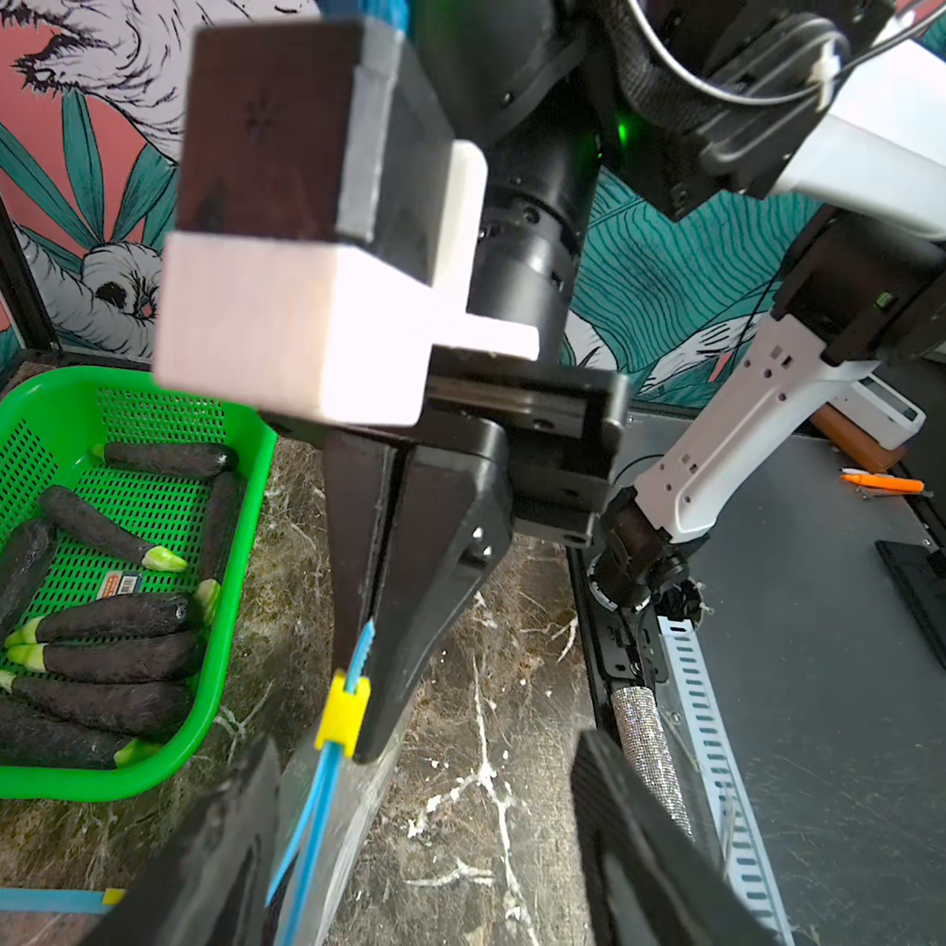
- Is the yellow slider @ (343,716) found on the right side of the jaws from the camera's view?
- no
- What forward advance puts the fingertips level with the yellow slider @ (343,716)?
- about 0.8 in
